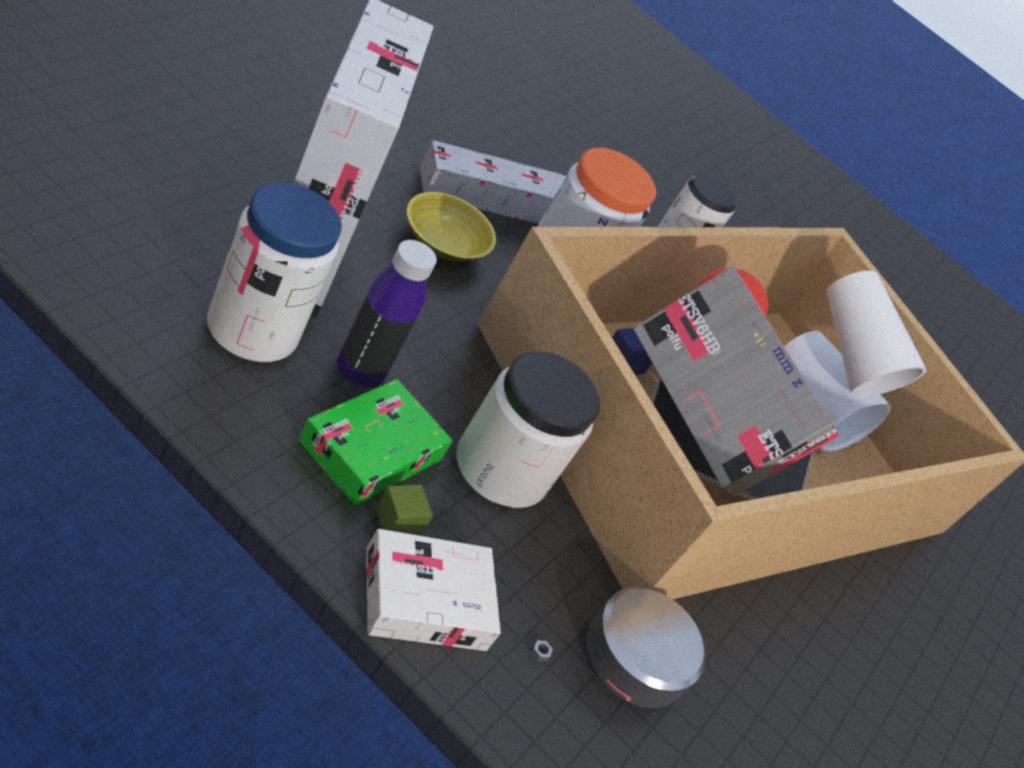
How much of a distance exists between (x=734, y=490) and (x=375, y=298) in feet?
1.068

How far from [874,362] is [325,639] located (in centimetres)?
108.0

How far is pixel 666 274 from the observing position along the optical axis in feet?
3.641

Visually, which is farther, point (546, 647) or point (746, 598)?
point (746, 598)

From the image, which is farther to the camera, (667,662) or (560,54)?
(560,54)

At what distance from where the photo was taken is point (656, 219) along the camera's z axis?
1.304 m

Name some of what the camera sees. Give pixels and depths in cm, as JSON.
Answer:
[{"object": "bowl", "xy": [450, 226], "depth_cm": 113.0}, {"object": "box", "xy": [362, 116], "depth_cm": 84.1}]

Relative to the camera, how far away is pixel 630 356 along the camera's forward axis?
1062mm

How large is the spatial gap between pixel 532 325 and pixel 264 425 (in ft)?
0.803

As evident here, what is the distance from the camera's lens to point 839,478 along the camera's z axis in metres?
1.124

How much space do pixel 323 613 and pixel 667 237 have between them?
0.471 metres

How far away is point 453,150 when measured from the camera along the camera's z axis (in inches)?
45.63

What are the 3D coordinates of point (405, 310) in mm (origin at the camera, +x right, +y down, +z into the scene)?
(-81, -56, 889)

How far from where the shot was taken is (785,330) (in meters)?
1.257

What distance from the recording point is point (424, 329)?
3.356ft

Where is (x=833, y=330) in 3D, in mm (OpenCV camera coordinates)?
(334, -56, 1216)

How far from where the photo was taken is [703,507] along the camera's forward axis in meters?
0.838

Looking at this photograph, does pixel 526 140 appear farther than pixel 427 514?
Yes
